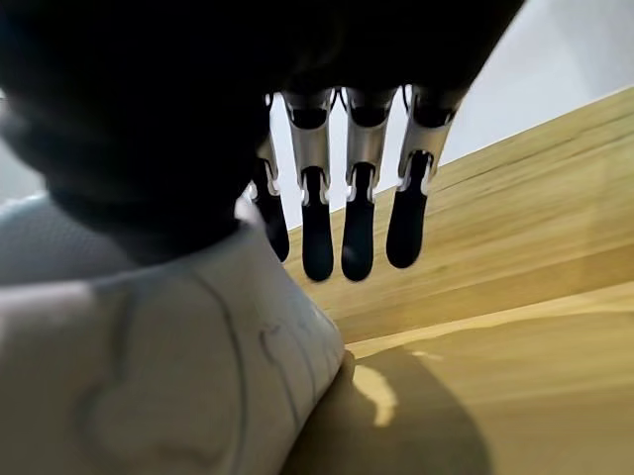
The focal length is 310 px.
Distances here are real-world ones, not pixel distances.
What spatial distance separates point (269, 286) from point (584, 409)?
0.238ft

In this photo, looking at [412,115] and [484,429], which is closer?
[484,429]

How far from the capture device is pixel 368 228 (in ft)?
0.516

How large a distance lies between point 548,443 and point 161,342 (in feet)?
0.246

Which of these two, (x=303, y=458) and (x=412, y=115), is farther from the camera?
(x=412, y=115)

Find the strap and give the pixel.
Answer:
[149, 376]

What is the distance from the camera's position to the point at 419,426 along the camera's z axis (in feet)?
0.215

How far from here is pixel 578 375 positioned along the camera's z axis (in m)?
0.077

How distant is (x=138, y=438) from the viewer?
0.038 metres

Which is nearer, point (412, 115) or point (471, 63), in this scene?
point (471, 63)

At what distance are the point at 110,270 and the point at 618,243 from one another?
197mm

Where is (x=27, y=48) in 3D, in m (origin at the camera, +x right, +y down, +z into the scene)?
(-0.025, -0.018, 0.027)

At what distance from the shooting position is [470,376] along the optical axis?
0.316 ft

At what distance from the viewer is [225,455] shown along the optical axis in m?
0.050

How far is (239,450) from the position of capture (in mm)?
54

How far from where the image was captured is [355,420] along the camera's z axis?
7.2 centimetres

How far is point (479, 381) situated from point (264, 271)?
7.3 centimetres

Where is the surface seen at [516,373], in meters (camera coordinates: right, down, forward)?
(0.061, 0.034, 0.088)
